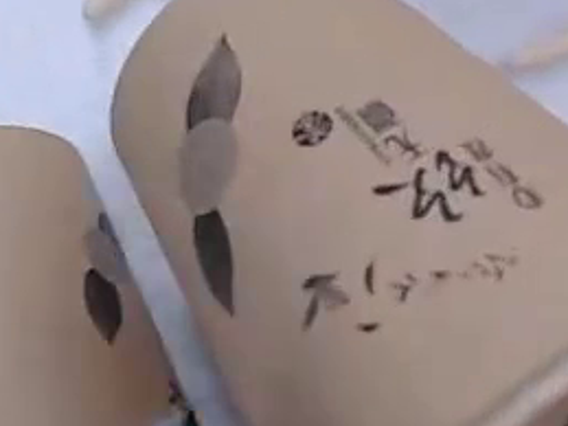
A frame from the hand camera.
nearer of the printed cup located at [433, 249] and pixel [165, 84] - The printed cup located at [433, 249]
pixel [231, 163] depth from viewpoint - 12.8 cm
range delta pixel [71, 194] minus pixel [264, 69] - 5.3 cm
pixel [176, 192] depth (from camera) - 13.7 cm
